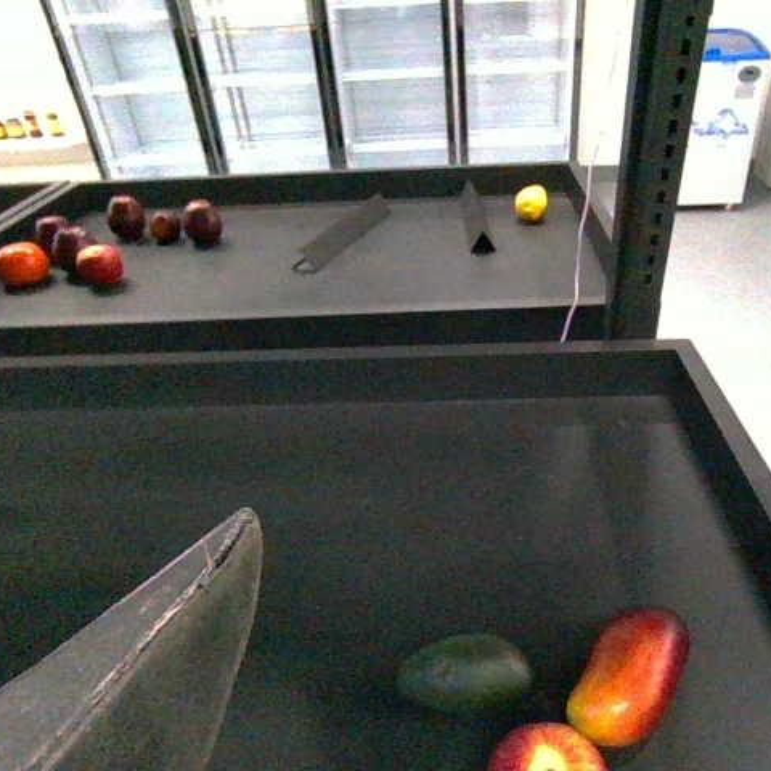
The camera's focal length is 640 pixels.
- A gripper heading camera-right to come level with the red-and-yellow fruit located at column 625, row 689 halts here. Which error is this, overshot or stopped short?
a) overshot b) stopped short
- b
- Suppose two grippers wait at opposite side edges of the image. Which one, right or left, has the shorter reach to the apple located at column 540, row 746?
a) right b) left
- a
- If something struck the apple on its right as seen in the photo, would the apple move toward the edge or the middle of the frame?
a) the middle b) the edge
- a
